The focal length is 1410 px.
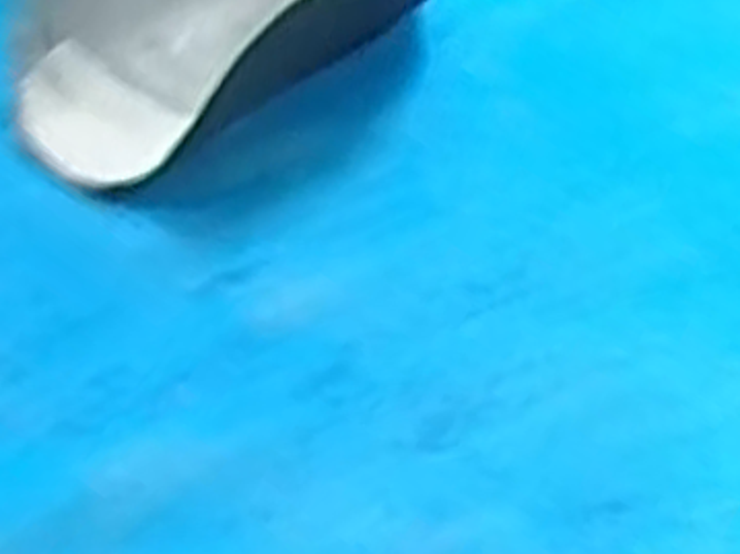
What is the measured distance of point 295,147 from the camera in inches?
17.50

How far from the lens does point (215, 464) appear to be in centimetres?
36.8

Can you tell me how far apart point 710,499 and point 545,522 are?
42mm

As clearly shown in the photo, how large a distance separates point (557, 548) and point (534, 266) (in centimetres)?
9.2

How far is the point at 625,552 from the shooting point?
0.340m

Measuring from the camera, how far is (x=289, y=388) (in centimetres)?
38.3

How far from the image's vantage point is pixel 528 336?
0.387m

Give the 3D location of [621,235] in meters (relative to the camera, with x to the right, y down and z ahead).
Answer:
(0.073, -0.012, 0.409)

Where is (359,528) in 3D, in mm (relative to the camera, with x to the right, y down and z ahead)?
(-3, 63, 352)

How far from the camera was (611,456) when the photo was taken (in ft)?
1.180

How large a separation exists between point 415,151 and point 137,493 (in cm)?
14.2

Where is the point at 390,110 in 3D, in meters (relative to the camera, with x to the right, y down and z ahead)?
(0.007, -0.053, 0.455)

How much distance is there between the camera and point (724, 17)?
0.477 m

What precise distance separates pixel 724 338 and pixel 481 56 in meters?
0.135

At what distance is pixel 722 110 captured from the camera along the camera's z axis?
17.45 inches

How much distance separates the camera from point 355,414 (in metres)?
0.375

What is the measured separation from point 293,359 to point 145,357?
4.2 centimetres

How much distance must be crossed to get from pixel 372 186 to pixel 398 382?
0.076 m
